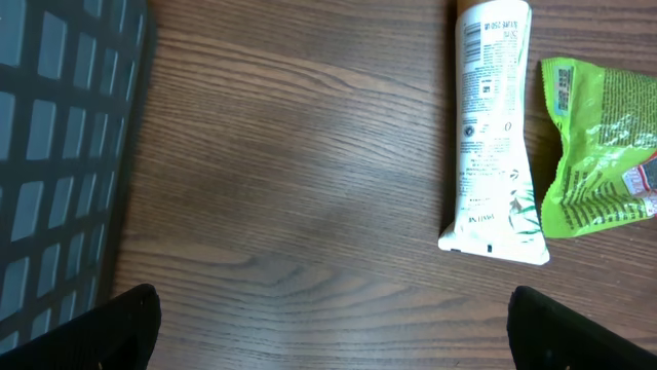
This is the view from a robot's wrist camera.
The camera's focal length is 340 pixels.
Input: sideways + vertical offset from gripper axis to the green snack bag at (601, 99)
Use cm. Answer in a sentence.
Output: The in-plane displacement from the gripper axis to the green snack bag at (601, 99) amounts to 20.3 cm to the right and 2.2 cm up.
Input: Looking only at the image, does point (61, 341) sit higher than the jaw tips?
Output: No.
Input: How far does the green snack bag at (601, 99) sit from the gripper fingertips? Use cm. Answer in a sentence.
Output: Distance from the claw tips to the green snack bag at (601, 99) is estimated at 27.2 cm.
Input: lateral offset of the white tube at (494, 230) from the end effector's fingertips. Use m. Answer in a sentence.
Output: The left/right gap between the gripper fingers and the white tube at (494, 230) measures 0.118 m to the right.
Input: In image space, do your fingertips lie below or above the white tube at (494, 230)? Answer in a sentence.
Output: In the 2D image, the fingertips are below the white tube at (494, 230).
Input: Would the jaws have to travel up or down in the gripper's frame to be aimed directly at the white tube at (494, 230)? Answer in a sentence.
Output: To aim directly at the white tube at (494, 230), the end effector must shift, in its own frame, down.
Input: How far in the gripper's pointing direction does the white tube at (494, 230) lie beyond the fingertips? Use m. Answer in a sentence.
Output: Along the tool axis, the white tube at (494, 230) sits beyond the tool tip by 0.130 m.
